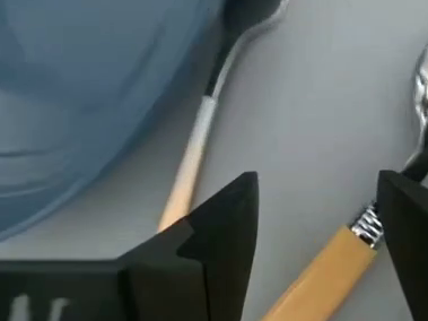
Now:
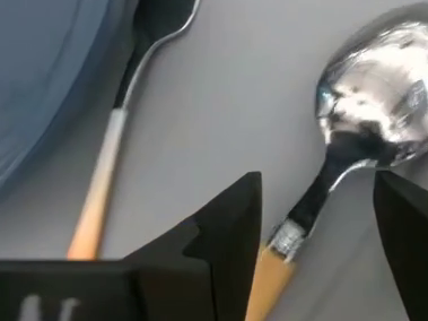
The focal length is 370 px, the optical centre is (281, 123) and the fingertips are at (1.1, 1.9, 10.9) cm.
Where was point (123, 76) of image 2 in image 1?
[214, 65]
